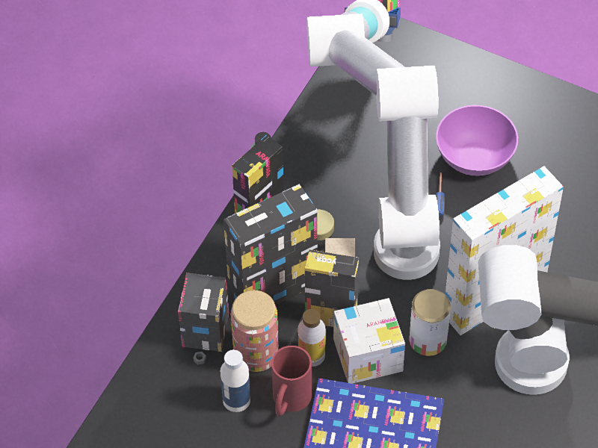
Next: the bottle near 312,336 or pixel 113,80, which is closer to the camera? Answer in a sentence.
The bottle near 312,336 and pixel 113,80 differ in depth, and the closer of them is the bottle near 312,336.
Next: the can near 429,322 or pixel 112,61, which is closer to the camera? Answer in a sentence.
The can near 429,322 and pixel 112,61 differ in depth, and the closer of them is the can near 429,322.
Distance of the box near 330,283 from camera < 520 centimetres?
yes
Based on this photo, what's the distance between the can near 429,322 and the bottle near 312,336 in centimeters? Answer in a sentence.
The distance separating the can near 429,322 and the bottle near 312,336 is roughly 20 centimetres.
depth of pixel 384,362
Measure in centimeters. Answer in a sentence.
From where the picture was taken, pixel 384,362 is about 316 centimetres away.
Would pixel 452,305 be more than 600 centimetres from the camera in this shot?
no
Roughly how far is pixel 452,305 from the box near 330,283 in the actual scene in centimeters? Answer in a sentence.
The distance of pixel 452,305 from the box near 330,283 is about 23 centimetres.
